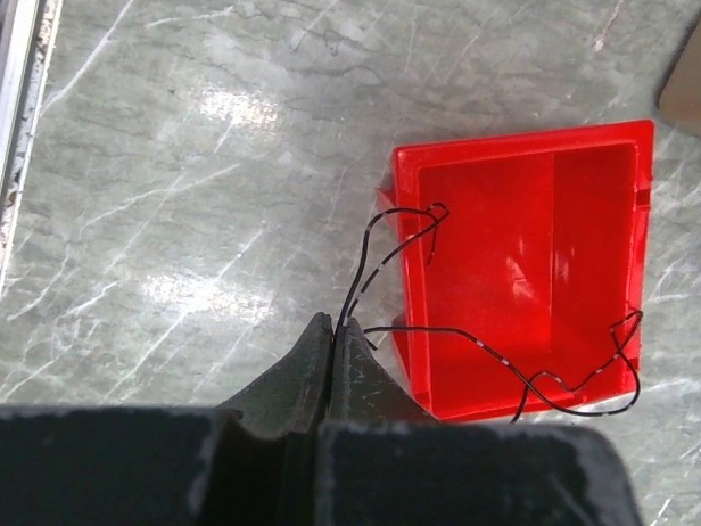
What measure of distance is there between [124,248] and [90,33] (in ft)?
0.380

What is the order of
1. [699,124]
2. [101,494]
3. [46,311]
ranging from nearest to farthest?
[101,494] → [699,124] → [46,311]

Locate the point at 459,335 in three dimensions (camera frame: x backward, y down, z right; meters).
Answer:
(-0.322, 0.048, 0.072)

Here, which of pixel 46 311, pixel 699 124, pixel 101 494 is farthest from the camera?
pixel 46 311

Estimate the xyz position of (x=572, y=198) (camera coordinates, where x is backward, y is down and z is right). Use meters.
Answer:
(-0.280, -0.037, 0.128)

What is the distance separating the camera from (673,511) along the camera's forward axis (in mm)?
389

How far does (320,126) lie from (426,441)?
26.4 centimetres

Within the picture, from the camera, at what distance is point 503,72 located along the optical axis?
0.280 m

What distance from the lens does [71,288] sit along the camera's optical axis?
0.294 meters

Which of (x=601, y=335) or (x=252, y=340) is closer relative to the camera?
(x=601, y=335)

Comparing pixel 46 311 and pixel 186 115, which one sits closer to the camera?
pixel 186 115

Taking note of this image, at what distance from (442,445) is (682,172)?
1.148ft

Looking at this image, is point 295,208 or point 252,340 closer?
point 295,208

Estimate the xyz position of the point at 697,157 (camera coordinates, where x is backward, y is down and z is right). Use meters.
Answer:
(-0.305, -0.067, 0.220)

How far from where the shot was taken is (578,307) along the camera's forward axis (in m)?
0.288

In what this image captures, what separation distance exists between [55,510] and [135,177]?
10.89 inches

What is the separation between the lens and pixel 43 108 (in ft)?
0.870

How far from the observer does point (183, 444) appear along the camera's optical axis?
0.033 metres

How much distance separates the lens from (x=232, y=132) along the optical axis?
0.908 ft

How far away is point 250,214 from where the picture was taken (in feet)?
0.954

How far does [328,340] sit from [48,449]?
0.087 metres

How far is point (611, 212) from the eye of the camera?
0.244 meters
